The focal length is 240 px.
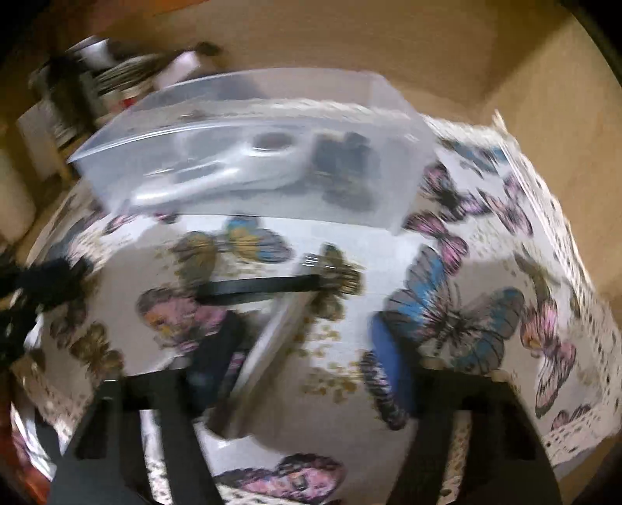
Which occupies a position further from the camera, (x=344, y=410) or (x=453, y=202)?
(x=453, y=202)

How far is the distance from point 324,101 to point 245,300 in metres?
0.276

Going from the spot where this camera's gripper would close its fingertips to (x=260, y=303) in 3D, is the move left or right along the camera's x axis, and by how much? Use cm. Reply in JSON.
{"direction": "left", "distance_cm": 2.5}

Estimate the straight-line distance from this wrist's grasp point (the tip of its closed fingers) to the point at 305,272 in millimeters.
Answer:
30

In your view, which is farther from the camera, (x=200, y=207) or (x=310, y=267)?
(x=200, y=207)

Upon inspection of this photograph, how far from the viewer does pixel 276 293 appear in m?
0.126

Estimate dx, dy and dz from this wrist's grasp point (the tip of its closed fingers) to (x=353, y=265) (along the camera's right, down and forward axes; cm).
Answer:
(2.8, -3.2, 1.2)

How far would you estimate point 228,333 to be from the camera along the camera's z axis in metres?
0.094

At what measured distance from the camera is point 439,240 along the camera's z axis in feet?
0.500

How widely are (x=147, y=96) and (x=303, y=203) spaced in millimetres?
233

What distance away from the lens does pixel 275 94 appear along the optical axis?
0.234 metres

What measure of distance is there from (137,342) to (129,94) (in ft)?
1.085

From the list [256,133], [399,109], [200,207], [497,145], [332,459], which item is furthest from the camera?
[497,145]

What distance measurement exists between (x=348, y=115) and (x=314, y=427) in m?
0.315

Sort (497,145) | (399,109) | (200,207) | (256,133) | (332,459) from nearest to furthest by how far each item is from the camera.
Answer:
(332,459), (256,133), (399,109), (200,207), (497,145)

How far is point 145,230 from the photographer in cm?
15.8

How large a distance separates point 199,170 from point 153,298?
0.276 ft

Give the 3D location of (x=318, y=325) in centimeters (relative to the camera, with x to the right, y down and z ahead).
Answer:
(0.7, 3.5, 12.0)

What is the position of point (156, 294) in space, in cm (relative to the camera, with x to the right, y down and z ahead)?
(-9.3, 2.3, 12.8)

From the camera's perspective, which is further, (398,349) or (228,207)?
(228,207)

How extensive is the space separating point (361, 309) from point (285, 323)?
4.2 cm

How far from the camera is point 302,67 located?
27.6 cm

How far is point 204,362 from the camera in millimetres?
75

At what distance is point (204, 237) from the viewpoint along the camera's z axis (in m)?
0.153

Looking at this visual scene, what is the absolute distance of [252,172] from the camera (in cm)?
13.1

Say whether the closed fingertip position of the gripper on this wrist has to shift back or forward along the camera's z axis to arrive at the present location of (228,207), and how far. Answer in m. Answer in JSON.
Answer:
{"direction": "forward", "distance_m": 0.030}

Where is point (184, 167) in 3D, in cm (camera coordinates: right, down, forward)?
(-7.5, -5.6, 12.9)
